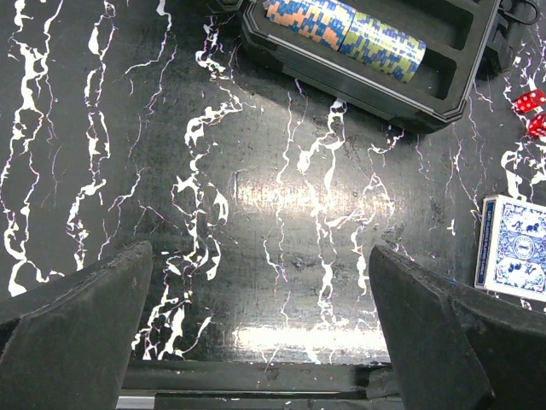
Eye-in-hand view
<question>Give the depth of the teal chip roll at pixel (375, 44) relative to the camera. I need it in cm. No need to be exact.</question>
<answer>30 cm.</answer>
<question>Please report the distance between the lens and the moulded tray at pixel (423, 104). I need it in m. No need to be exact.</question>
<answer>0.32 m.</answer>
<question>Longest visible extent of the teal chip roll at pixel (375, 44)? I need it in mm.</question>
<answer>65 mm.</answer>
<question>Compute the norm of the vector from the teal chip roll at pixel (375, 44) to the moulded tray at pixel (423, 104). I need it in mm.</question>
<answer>66 mm.</answer>
